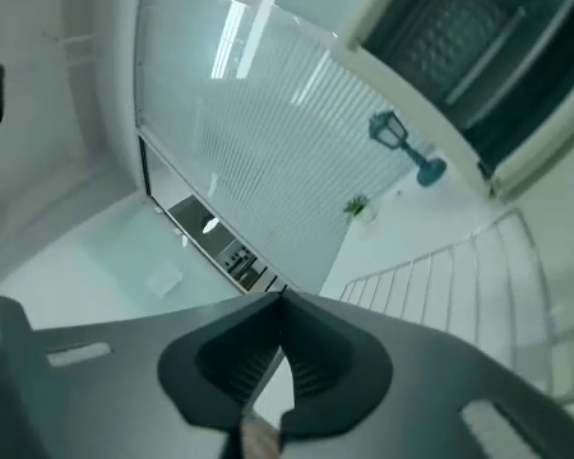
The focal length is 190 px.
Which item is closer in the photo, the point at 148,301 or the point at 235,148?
the point at 235,148

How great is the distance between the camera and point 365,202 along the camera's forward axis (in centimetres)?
48.6

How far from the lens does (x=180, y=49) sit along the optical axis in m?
0.566

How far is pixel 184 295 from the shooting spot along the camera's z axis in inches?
64.26

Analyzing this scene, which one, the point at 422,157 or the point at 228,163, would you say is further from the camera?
the point at 228,163

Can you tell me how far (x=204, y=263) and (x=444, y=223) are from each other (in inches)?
76.03

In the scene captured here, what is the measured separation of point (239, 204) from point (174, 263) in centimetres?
117.7

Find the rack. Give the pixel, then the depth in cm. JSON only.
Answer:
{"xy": [445, 282], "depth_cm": 18.8}

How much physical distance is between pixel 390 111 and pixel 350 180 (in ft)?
1.005

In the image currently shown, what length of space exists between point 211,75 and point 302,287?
119.2 cm

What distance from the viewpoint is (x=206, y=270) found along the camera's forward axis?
1808 millimetres

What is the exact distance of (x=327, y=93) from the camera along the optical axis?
462mm

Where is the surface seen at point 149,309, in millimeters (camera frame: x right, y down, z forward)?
(-1183, 739, 1454)

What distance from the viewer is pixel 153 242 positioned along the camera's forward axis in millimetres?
1687

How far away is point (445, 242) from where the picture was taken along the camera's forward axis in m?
0.223

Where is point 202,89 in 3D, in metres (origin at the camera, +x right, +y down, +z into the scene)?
(-0.377, -0.601, 0.662)

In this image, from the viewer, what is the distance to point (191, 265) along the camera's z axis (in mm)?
1771

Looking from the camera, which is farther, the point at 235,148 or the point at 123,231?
the point at 123,231

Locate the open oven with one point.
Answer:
(509, 15)
